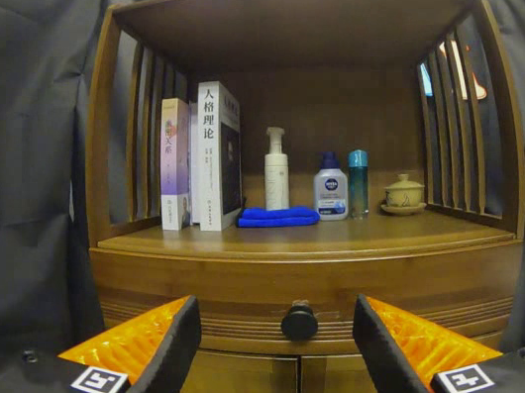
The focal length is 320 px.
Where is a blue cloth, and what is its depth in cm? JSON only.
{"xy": [256, 217], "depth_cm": 51.5}
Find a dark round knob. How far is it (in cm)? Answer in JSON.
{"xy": [299, 326], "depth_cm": 27.8}
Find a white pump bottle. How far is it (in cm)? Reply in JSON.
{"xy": [277, 160], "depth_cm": 58.7}
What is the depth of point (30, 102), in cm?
69.9
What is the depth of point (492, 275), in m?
0.306
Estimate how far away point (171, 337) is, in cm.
9.9
